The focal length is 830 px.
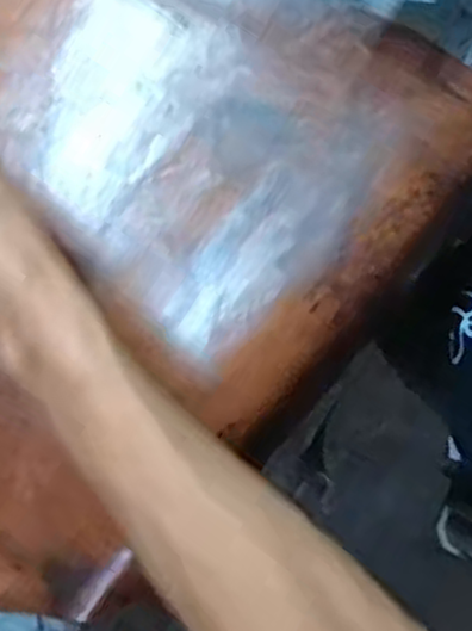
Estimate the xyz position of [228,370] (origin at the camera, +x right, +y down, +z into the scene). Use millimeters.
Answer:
(-5, 29, 500)

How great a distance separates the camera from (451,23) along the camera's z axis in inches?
19.38

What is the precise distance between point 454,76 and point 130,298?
24.2 cm

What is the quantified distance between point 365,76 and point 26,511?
0.330m

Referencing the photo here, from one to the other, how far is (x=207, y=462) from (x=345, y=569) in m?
0.074

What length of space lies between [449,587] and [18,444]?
41.63 inches

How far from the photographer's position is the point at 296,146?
0.501m

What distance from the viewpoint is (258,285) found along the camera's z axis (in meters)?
0.500

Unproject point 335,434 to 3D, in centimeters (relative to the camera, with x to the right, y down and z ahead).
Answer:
(16.2, 18.5, 141.4)

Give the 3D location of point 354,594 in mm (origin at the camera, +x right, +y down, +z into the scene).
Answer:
(49, 112, 371)

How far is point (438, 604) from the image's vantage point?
139.3 cm

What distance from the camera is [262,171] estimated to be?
0.503m

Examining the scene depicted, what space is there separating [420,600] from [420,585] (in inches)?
0.87

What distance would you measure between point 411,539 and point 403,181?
102.4 centimetres

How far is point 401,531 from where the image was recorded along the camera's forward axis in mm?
1410

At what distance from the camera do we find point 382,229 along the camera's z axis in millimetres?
497

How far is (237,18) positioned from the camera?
50.5 cm

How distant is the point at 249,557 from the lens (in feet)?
1.192
